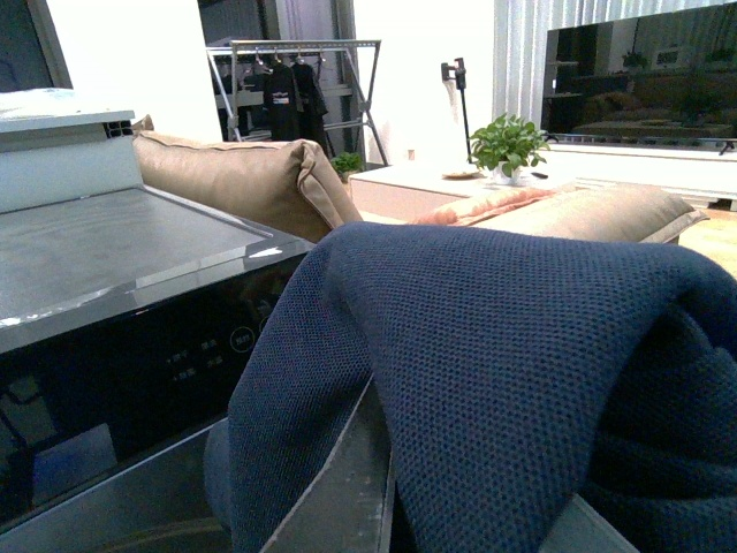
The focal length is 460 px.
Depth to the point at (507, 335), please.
Roughly 6.5 centimetres from the viewpoint.

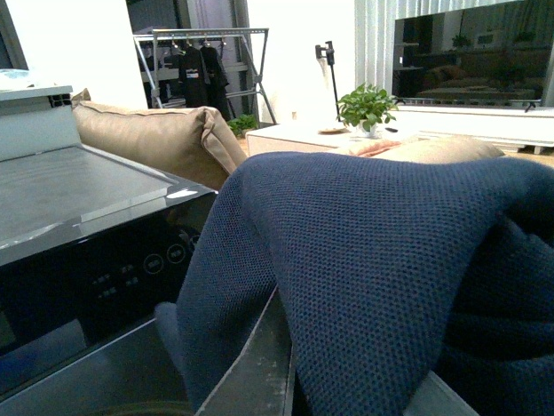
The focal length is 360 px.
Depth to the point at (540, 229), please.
Roughly 7.9 centimetres from the viewpoint.

